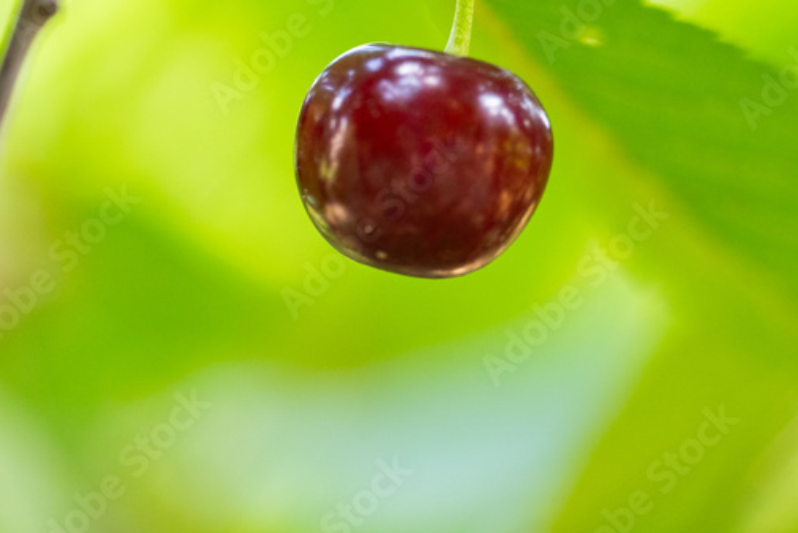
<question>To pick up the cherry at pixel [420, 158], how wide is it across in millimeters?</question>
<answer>Approximately 19 mm</answer>
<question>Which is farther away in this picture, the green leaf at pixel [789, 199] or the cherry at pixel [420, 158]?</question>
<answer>The green leaf</answer>
